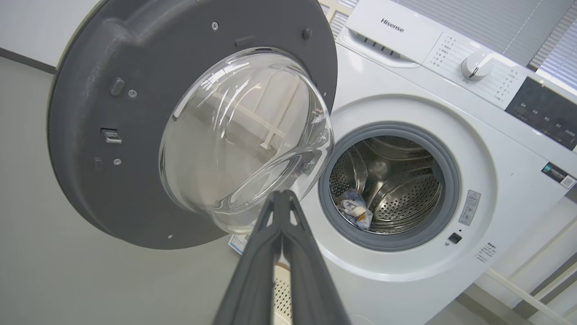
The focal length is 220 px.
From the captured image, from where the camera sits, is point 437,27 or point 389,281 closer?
point 437,27

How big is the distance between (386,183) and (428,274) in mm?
328

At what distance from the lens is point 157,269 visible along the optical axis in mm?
561

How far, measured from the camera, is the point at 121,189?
21.2 centimetres

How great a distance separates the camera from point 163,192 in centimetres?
25.1

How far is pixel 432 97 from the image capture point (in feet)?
1.456

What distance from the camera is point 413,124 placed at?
47.5cm

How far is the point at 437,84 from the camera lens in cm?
44.1

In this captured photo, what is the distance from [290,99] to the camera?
0.296 m

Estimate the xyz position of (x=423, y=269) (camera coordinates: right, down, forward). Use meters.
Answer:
(0.330, 0.268, 0.518)

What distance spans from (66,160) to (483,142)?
63.2 cm

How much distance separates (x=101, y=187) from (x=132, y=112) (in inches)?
3.06

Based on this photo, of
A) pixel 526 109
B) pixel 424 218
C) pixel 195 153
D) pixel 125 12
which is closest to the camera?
pixel 125 12

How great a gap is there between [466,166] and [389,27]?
33.9 centimetres

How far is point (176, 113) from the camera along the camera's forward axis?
0.206m

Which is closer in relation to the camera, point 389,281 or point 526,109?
point 526,109

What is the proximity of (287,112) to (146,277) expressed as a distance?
550 mm

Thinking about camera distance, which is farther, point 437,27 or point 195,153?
point 437,27

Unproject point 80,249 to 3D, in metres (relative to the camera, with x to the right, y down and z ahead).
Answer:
(-0.502, 0.220, 0.511)

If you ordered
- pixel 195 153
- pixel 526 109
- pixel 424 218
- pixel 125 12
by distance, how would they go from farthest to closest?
pixel 424 218
pixel 526 109
pixel 195 153
pixel 125 12

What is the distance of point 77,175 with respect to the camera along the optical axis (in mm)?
183

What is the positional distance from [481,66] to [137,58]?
555 mm

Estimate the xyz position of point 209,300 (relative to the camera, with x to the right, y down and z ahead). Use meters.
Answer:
(-0.199, 0.368, 0.561)
